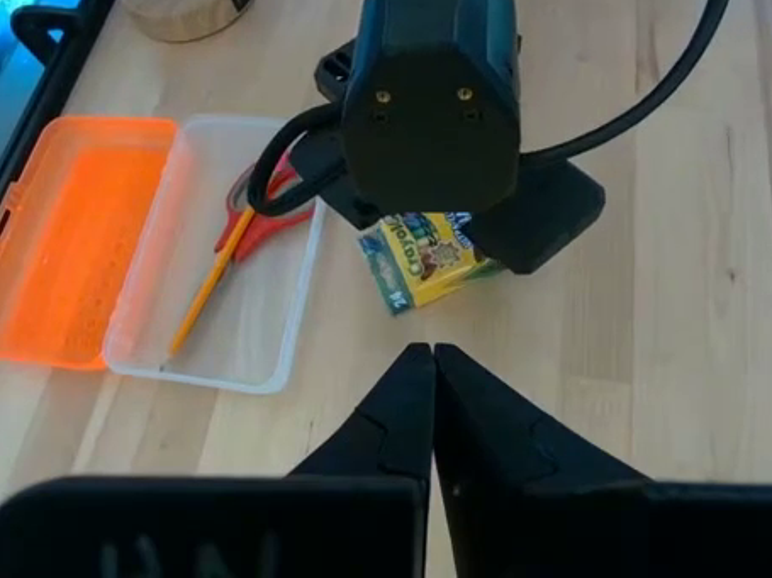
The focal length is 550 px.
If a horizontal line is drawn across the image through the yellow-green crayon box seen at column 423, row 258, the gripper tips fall below it.
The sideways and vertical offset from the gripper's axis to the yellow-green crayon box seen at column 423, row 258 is 1.8 centimeters right and 6.2 centimeters down.
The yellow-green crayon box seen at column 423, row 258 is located 27.6 centimeters from the end effector's fingertips.
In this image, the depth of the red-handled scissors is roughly 43.4 centimeters.
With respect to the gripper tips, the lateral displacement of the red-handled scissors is 10.8 centimeters left.
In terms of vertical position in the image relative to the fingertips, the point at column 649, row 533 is further down.
